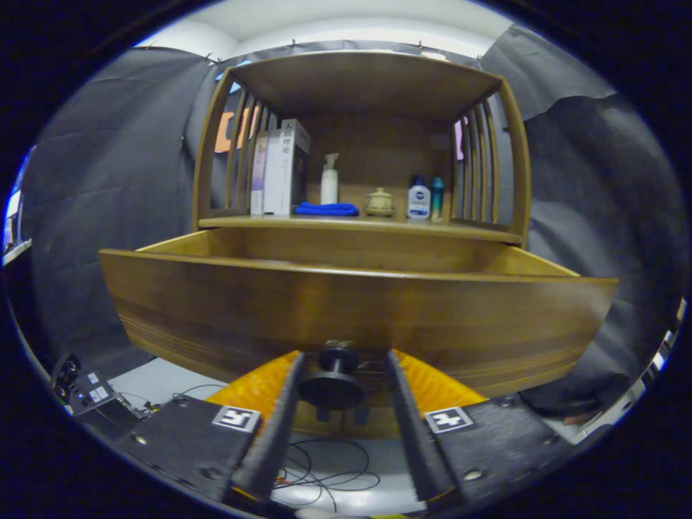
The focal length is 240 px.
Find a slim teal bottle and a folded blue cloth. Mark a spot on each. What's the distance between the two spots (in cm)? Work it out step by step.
Slim teal bottle: pixel (437, 196), depth ≈ 61.5 cm
Folded blue cloth: pixel (326, 209), depth ≈ 52.3 cm
Offset in the image plane ≈ 31.3 cm
Depth offset = 61.5 - 52.3 = 9.2 cm
Straight-line distance = √(offset in the image plane² + depth offset²) = √(31.3² + 9.2²) = 32.6 cm
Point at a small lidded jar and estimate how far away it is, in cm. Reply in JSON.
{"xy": [379, 202], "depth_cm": 57.6}
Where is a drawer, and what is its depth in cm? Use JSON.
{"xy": [358, 310], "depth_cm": 13.5}
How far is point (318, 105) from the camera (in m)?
0.512
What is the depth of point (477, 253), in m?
0.386
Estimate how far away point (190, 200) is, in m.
0.950
